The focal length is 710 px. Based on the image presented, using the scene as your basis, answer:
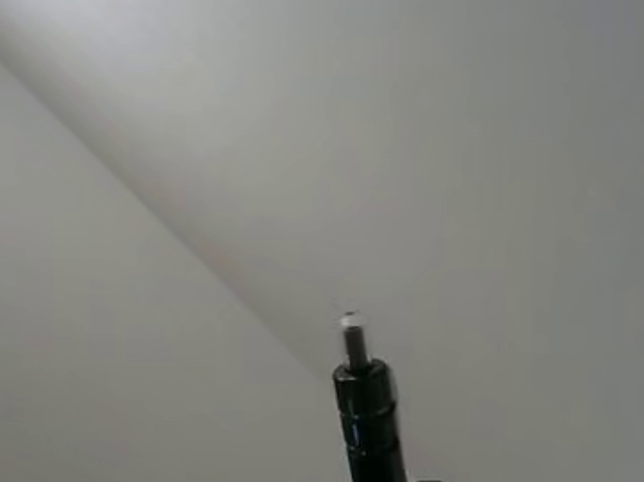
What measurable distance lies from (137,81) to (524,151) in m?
0.45

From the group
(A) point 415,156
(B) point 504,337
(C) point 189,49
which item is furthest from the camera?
(C) point 189,49

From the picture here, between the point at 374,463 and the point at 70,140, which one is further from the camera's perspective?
the point at 70,140

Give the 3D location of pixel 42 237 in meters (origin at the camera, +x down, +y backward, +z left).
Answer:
(-0.003, -0.897, 0.348)

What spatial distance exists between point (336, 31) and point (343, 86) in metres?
0.04

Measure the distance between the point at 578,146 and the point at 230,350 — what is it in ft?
2.12

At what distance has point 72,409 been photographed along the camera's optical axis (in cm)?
81.9

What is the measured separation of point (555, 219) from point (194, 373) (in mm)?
602

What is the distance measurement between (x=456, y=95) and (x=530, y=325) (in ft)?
0.56

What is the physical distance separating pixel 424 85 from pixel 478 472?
48.4 centimetres

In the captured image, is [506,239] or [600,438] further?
[600,438]

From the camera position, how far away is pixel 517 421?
0.57 meters

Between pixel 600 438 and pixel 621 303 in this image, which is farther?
pixel 600 438

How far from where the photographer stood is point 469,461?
727 mm

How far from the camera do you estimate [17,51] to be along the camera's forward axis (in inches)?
36.74

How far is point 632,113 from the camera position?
29.4 centimetres

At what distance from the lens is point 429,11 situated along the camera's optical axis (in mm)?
352

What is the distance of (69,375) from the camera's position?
83.4cm

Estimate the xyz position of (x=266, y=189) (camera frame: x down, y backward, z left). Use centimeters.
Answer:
(-4.5, -63.3, 4.9)

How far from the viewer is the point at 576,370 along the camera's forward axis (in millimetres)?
453

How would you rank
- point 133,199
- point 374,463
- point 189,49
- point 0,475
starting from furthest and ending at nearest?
point 133,199, point 0,475, point 189,49, point 374,463

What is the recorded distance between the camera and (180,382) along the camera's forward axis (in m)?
0.87

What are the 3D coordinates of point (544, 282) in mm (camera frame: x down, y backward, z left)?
(25, -419, -134)
